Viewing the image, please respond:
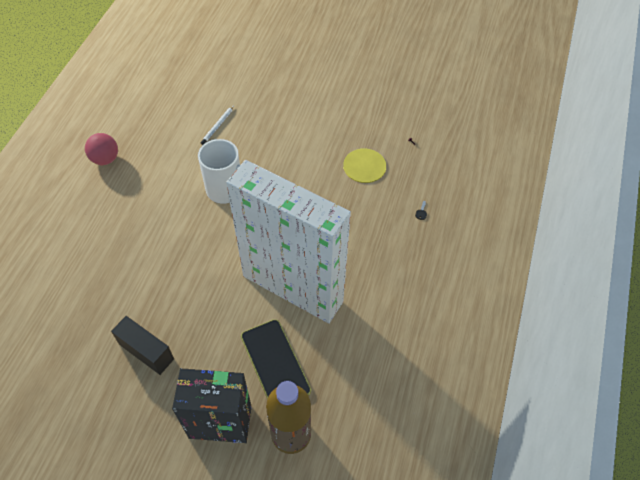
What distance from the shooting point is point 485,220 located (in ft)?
4.40

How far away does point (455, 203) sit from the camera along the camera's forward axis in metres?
1.36

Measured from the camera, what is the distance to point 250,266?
3.983 ft

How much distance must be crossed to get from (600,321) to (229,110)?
39.05 inches

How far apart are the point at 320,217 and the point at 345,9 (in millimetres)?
885

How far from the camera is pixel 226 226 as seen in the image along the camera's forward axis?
1.33 m

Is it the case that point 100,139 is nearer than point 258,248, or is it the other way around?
point 258,248

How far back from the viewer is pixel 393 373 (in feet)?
3.83

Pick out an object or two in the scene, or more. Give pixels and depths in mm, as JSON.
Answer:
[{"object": "box", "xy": [213, 405], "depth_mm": 977}, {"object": "mug", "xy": [218, 159], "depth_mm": 1355}]

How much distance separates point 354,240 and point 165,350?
1.377 feet

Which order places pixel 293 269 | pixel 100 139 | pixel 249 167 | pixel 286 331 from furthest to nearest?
pixel 100 139
pixel 286 331
pixel 293 269
pixel 249 167

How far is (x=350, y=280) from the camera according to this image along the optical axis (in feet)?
4.16

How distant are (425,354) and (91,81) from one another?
0.98 meters

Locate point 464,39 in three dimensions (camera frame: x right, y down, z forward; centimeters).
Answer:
(35.0, -48.6, 162.6)

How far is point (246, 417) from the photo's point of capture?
1.07 m

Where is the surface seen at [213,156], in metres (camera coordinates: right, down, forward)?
(-0.213, -0.167, 1.342)

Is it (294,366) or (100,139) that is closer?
(294,366)

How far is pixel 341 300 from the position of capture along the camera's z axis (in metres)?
1.22
